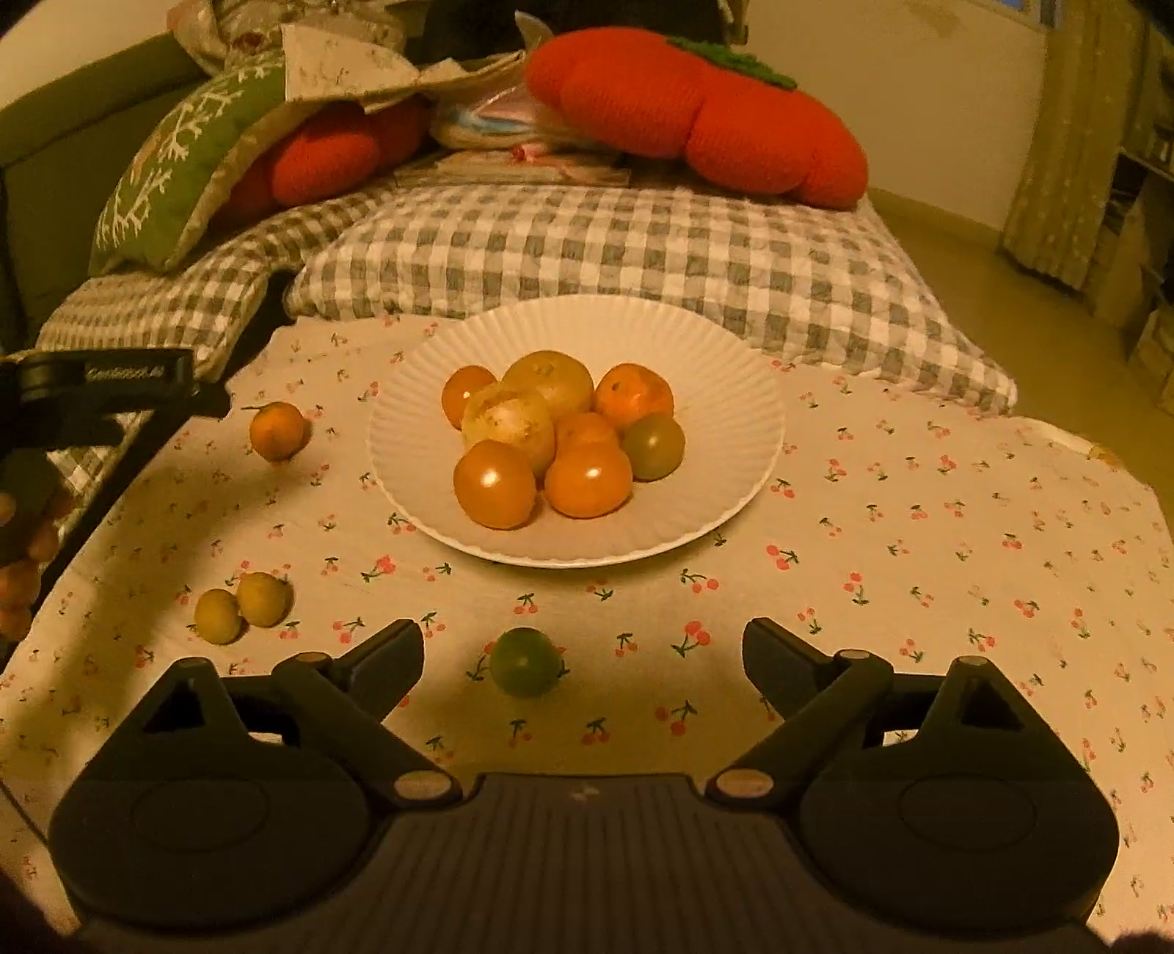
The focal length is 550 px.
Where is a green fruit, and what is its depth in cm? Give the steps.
Pixel: (523, 660)
Edge pixels: (499, 638), (550, 689)
Size in pixels = sqrt((550 - 499)^2 + (689 - 638)^2) = 72 px
Real size: about 2.5 cm
Depth = focal length * real size / size in pixels = 550 * 2.5 / 72 = 19.1 cm
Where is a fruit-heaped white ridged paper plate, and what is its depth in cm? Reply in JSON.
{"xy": [723, 385], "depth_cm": 24.7}
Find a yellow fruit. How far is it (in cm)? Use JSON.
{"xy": [218, 621], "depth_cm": 18.4}
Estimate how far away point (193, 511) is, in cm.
24.4
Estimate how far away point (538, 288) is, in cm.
32.4
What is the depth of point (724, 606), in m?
0.201
